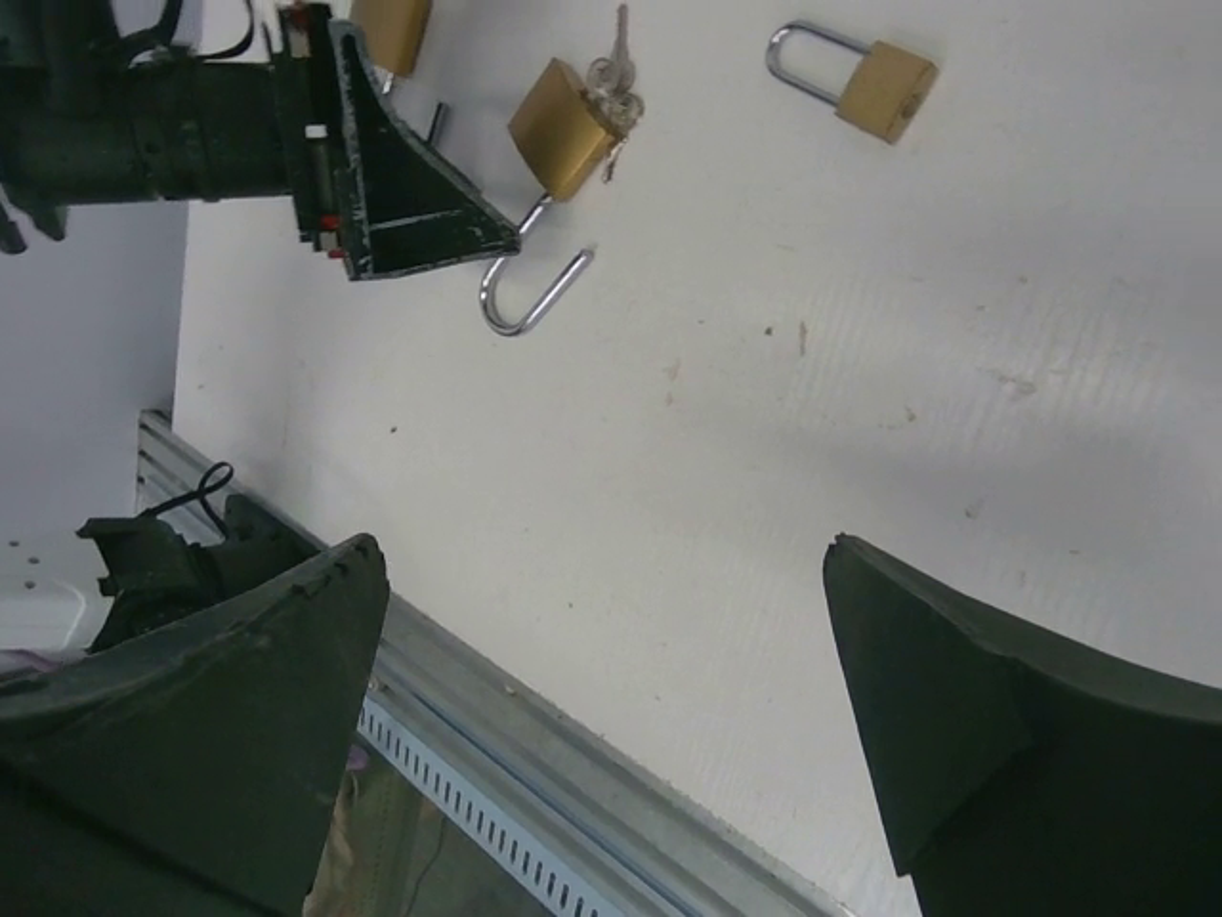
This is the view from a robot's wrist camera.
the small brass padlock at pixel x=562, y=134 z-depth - 38 cm
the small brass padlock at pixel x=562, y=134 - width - 5 cm
